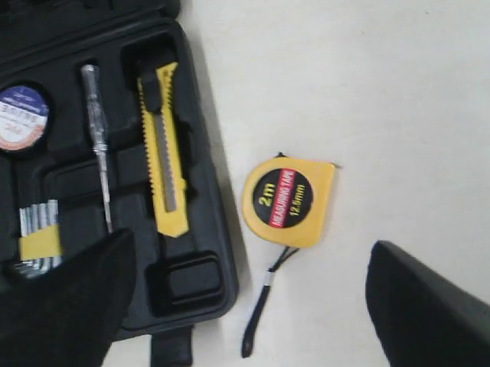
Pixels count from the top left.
A gripper closing on the tape measure seen at (286,193) needs an opening of about 5.6 cm.
The tape measure seen at (286,193) and the toolbox seen at (50,37) sit about 22.3 cm from each other.
